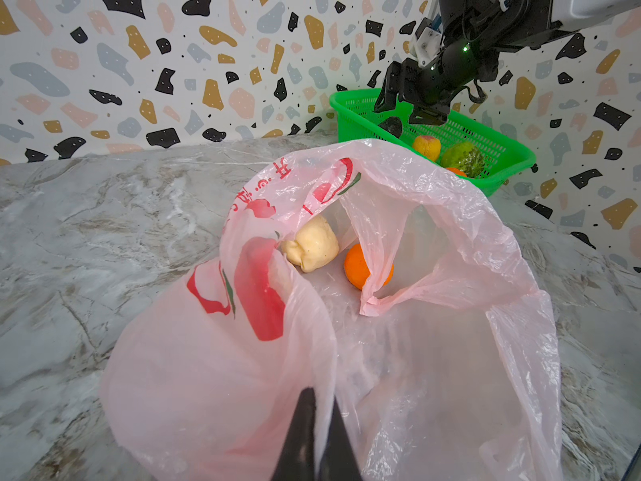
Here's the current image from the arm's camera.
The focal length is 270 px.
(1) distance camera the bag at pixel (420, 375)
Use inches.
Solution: 11.1 in
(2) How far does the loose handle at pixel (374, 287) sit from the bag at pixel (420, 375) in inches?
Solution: 3.9 in
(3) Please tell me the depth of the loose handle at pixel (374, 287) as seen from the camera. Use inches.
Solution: 12.3 in
